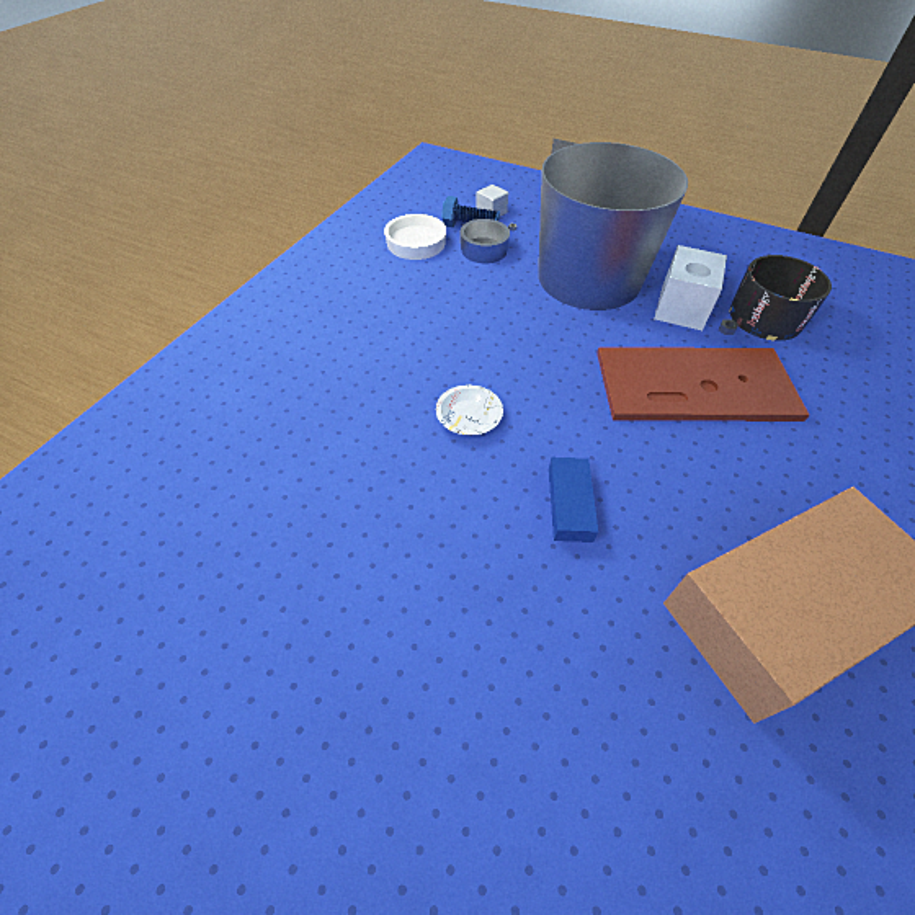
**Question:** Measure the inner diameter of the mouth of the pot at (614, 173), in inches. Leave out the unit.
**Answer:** 5.5

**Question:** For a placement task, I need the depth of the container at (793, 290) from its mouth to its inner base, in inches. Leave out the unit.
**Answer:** 1.9

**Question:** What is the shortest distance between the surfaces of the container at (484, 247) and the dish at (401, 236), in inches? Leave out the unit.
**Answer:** 0.7

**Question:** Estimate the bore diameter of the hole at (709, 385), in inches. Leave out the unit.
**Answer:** 0.7

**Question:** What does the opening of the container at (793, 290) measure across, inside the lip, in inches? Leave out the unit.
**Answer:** 2.9

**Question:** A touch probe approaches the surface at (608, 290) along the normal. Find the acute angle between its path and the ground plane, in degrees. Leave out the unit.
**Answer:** 6

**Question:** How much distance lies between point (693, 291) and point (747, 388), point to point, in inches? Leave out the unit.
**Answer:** 4.5

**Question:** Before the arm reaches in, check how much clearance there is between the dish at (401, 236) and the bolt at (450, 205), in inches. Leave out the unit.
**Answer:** 0.3

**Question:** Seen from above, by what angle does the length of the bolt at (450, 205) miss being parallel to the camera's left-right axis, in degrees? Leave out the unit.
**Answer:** 15

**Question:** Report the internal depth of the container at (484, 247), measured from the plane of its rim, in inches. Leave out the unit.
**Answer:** 0.8

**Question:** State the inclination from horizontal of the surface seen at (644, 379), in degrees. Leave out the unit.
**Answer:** 0

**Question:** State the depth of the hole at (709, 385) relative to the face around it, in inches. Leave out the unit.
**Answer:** 0.2

